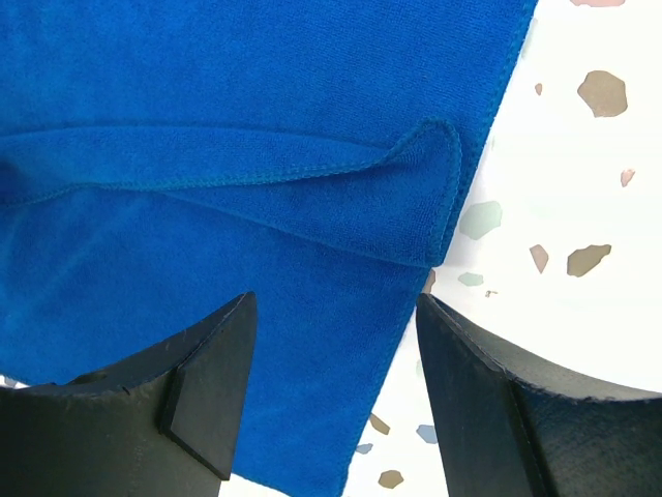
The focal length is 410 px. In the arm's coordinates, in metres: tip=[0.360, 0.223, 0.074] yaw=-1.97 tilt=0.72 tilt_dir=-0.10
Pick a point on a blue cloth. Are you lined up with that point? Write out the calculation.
Blue cloth: pixel (203, 152)
Spot straight below the gripper: (365, 268)
Error right in the picture ≈ -0.081 m
Error up in the picture ≈ 0.057 m
Picture right, in the arm's axes = (cos(yaw), sin(yaw)) = (cos(-1.97), sin(-1.97)) = (-0.389, -0.921)
Picture up, in the arm's axes = (-sin(yaw), cos(yaw)) = (0.921, -0.389)
Move = error right × picture right + error up × picture up = -0.081 × (-0.389, -0.921) + 0.057 × (0.921, -0.389) = (0.084, 0.052) m
Goal = tip + move = (0.360, 0.223) + (0.084, 0.052) = (0.444, 0.275) m
Distance to move = √(0.084² + 0.052²) = 0.099 m
Lined up (within 0.02 m)? 0.099 ≥ 0.02, so no
